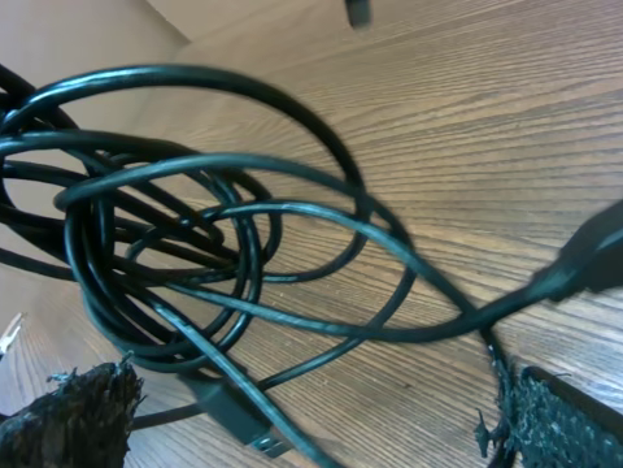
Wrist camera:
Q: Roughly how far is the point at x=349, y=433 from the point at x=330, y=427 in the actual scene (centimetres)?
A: They're about 1.7 centimetres apart.
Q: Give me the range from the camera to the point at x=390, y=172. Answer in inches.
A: Somewhere near 14.2 inches.
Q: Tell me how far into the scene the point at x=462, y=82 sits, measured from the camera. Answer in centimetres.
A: Somewhere near 35.0 centimetres.
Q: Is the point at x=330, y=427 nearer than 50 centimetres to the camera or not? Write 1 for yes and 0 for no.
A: 1
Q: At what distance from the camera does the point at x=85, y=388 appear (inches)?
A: Its depth is about 3.1 inches.
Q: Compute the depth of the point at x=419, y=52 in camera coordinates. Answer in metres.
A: The camera is 0.407 metres from the point at x=419, y=52.
